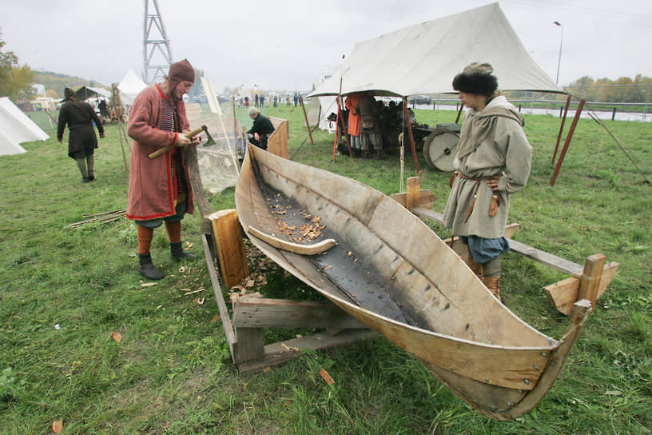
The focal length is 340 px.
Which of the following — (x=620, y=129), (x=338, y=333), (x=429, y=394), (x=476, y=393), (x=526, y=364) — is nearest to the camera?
(x=526, y=364)

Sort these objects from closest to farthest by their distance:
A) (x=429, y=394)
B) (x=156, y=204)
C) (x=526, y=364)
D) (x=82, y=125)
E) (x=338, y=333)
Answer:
(x=526, y=364) → (x=429, y=394) → (x=338, y=333) → (x=156, y=204) → (x=82, y=125)

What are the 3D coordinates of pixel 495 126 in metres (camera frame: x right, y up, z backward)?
(1.00, 0.53, -2.01)

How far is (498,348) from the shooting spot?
1.15 meters

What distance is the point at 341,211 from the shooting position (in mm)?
2904

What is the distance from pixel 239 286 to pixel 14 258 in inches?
104

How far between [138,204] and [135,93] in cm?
2210

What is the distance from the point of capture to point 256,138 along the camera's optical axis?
640 centimetres

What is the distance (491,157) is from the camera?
2066 mm

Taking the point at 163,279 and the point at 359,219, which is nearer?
the point at 359,219

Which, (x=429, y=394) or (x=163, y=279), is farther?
(x=163, y=279)

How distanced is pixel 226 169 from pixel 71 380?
15.3ft

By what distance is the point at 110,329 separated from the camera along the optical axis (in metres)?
2.55

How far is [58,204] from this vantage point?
559cm

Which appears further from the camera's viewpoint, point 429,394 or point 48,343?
point 48,343

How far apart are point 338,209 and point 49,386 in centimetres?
225

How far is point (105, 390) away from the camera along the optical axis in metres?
2.03

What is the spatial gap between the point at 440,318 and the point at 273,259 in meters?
1.04

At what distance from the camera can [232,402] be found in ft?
6.26

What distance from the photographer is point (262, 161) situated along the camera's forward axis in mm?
4168

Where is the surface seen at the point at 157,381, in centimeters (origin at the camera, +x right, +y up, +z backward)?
(-103, -99, -208)

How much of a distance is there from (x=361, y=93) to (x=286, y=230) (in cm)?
625

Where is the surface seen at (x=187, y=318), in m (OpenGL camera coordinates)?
(-1.08, -0.79, -2.66)
